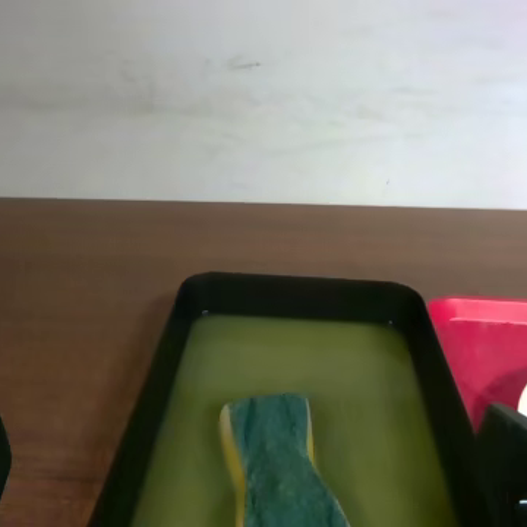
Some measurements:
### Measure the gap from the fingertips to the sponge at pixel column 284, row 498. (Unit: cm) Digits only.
15.7

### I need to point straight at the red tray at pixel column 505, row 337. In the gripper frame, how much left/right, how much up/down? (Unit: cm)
right by 21.0, then down by 14.9

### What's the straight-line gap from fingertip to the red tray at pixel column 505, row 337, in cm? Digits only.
35.7

